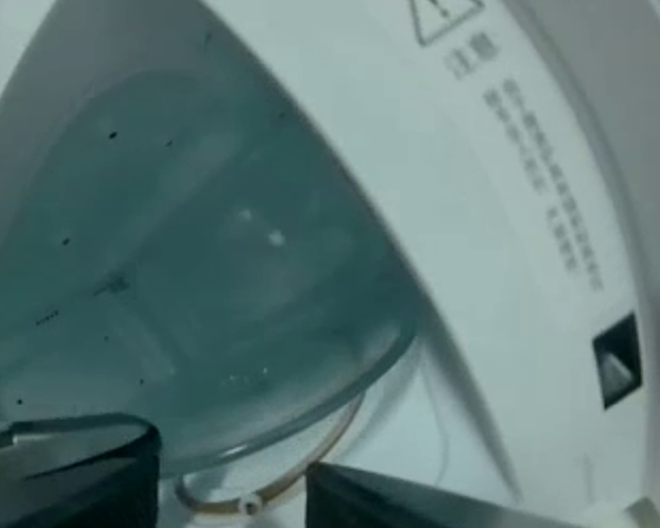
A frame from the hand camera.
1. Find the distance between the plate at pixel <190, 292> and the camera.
The plate at pixel <190, 292> has a depth from the camera of 34.2 cm.
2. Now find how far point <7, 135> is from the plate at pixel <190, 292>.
The 3D distance between the plate at pixel <190, 292> and point <7, 135> comes to 30.0 cm.
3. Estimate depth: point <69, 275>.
Along the camera's viewing axis, point <69, 275> is 22.9 cm out.
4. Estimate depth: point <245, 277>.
The camera's distance to point <245, 277> comes out to 33.3 cm.
